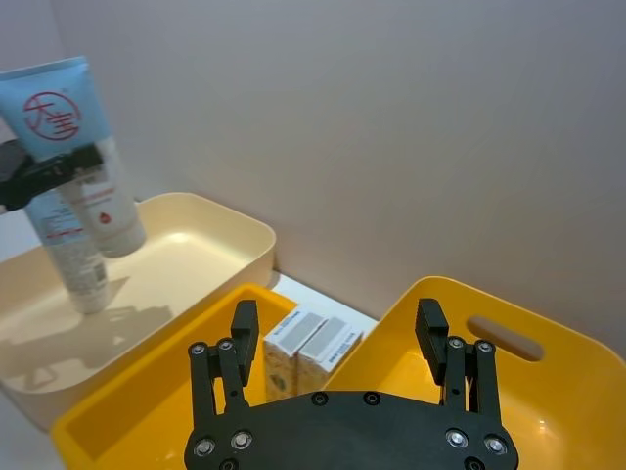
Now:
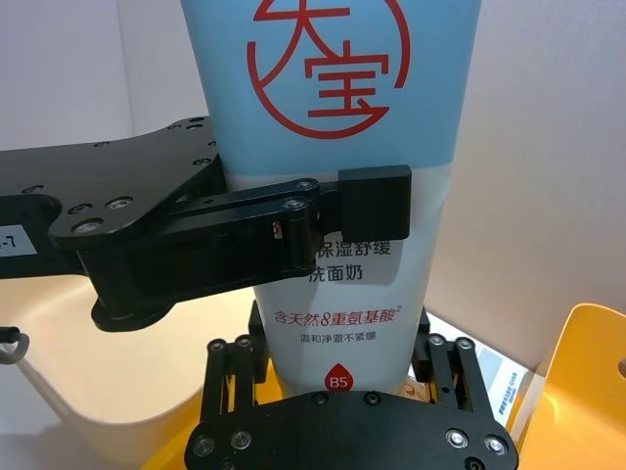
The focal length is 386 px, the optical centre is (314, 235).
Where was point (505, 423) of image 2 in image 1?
[331, 368]
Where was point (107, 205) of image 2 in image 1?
out of view
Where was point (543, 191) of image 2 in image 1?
[388, 189]
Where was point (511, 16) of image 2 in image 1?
[335, 57]
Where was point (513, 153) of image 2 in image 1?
[362, 161]
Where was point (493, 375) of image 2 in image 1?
[334, 335]
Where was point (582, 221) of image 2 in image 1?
[419, 210]
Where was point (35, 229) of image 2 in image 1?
out of view
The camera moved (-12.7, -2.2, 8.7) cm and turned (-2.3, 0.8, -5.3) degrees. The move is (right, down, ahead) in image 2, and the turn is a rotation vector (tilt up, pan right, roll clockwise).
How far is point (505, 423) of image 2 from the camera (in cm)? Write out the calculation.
In image 1: (331, 368)
Lens distortion: small
Without the rotation = (331, 368) rotated by (2.3, -0.8, 5.3) degrees = (314, 352)
Disparity in x = 314 - 505 = -191 px
Pixels from centre = 314 - 314 = 0 px
Depth = (focal length * move right - pixels from centre * move ahead) / disparity = (386 * (-12.7) - 0 * 8.7) / (-191) = (-4902.2 - 0) / (-191) = -4902.2 / (-191) = 25.7 cm
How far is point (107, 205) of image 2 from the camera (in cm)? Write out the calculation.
In image 1: out of view, so can't triangulate
Depth: about 8.5 cm
